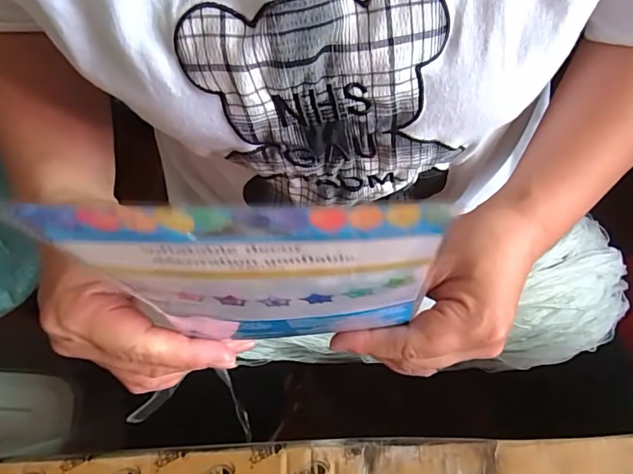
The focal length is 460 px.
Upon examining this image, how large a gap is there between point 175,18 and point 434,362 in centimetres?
20.3

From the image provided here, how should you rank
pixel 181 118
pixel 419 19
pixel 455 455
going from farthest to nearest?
pixel 455 455 > pixel 181 118 > pixel 419 19

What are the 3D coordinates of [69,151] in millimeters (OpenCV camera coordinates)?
(-148, -54, 294)

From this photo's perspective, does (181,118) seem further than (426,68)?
Yes

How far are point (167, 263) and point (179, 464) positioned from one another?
6.67 inches

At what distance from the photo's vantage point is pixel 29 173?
0.947 ft

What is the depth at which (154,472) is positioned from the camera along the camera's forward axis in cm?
27.6

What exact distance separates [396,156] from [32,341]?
0.803 m

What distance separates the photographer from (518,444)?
246 millimetres

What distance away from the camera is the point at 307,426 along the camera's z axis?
1.013m

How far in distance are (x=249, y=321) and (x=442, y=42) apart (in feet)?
0.478

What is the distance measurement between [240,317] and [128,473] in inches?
5.41

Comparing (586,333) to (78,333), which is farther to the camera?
(586,333)

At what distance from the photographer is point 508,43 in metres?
0.181

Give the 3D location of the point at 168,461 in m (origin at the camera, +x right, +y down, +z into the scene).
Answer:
(-0.078, 0.121, 0.276)

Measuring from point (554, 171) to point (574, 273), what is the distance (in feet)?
0.650

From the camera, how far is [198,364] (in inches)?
9.43

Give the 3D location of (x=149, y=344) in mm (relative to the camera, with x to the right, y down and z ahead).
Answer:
(-77, 49, 234)

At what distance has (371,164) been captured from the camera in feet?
0.788

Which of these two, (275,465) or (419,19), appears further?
(275,465)

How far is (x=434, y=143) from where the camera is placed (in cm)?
22.5

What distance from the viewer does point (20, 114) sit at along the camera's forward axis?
0.303m

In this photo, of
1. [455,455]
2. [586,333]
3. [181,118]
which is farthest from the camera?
[586,333]
